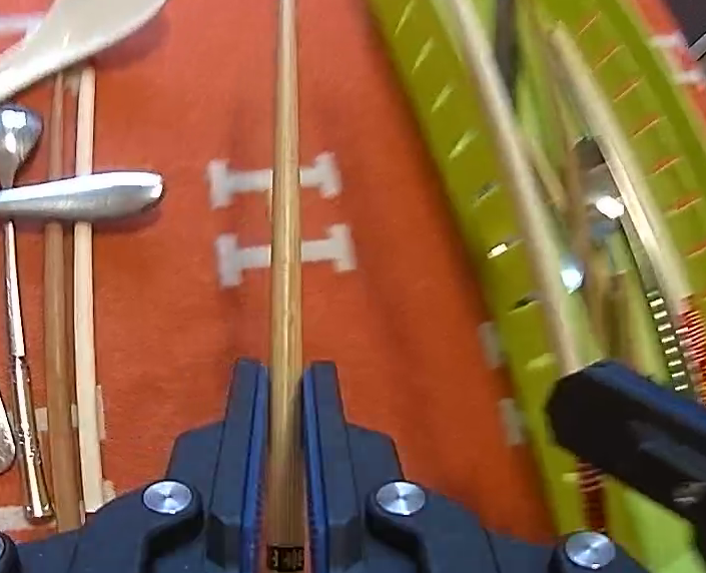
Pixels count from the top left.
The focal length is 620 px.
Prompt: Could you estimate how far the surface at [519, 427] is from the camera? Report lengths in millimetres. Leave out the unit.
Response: 210

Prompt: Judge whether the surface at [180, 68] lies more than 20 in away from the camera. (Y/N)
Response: N.

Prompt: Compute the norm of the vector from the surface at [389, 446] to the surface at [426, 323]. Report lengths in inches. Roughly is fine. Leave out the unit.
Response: 4

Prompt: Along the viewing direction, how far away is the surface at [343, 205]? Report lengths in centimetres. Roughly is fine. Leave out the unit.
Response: 22

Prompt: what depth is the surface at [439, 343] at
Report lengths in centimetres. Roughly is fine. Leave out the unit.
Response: 21

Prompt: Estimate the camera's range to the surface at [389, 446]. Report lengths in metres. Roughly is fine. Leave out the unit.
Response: 0.10

